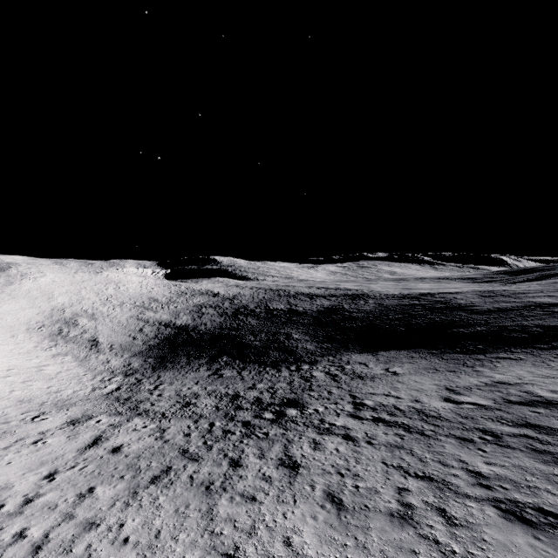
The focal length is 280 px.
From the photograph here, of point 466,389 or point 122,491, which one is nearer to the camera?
point 122,491

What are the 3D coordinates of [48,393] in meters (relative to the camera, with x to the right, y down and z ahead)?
(-22.24, 11.06, 26.91)

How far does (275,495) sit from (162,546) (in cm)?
307

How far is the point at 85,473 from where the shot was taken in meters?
10.7

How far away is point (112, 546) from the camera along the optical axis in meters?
6.52

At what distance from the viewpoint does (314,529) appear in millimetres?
6523

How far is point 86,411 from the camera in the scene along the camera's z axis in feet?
69.3

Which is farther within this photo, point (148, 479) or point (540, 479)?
point (148, 479)

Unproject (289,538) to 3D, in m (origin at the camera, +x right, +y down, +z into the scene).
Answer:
(0.25, 5.85, 6.30)

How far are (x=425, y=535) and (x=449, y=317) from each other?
122 feet

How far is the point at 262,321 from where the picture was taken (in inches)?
2199

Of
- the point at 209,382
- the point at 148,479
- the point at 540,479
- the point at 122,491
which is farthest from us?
the point at 209,382

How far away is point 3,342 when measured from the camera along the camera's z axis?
4025 cm

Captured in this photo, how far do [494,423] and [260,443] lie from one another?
31.9ft

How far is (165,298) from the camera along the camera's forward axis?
249 feet

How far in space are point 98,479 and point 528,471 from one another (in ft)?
45.8

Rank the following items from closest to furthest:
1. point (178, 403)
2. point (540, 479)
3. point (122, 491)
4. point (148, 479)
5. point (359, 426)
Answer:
1. point (540, 479)
2. point (122, 491)
3. point (148, 479)
4. point (359, 426)
5. point (178, 403)

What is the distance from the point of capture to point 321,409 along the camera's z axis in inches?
640

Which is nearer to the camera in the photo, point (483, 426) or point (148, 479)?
point (148, 479)

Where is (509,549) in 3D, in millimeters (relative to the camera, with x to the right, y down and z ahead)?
(4491, 5272, 5434)

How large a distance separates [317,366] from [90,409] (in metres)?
19.9

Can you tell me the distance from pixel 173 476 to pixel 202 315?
181 ft

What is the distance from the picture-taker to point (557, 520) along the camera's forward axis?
6059 millimetres
